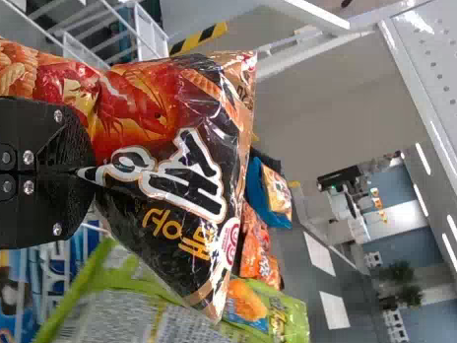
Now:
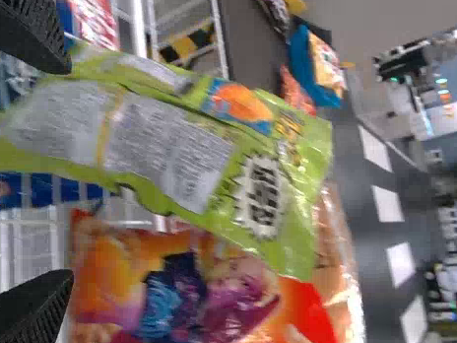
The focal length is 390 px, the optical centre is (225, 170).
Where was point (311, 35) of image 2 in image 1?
[264, 167]
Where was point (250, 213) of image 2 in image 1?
out of view
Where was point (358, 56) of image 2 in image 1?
[302, 178]
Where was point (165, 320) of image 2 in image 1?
out of view
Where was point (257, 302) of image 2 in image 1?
out of view
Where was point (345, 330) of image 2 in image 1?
out of view
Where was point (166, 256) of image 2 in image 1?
out of view
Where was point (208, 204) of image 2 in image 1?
out of view
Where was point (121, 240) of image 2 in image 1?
out of view
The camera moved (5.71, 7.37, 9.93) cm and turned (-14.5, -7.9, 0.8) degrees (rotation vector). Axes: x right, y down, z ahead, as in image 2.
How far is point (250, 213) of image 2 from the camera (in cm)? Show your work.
Match in image 1: out of view, so can't triangulate
Depth by eye ≈ 20.3 cm
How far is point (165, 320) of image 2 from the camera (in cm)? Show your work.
Match in image 1: out of view, so can't triangulate
Depth by eye ≈ 23.9 cm
